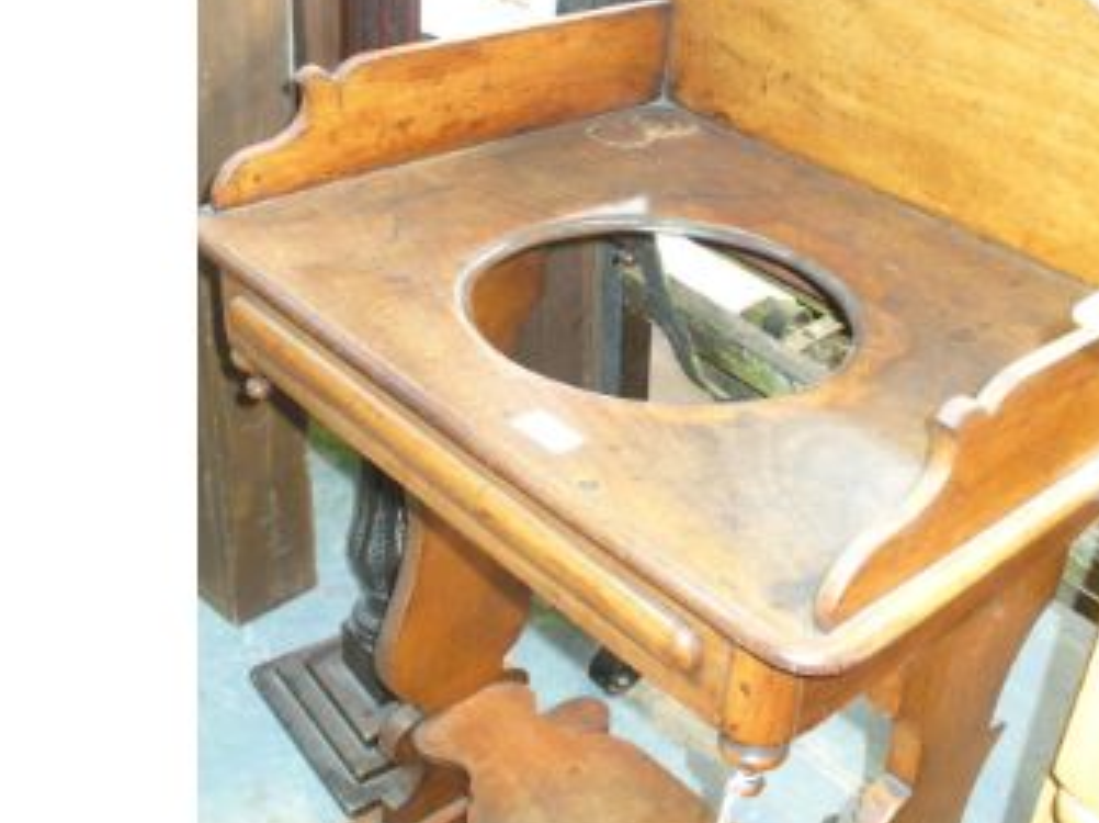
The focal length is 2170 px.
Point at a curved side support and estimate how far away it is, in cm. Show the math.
Location: (452, 97)
Edge pixels: (215, 179), (666, 34)
Size in the image = sqrt((666 - 215)^2 + (179 - 34)^2) = 474 px
Actual size: about 40.8 cm
Distance = focal length * actual size / size in the image = 2170 * 40.8 / 474 = 186.8 cm
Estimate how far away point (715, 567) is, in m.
1.437
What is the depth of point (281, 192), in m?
1.784
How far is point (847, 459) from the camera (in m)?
1.545
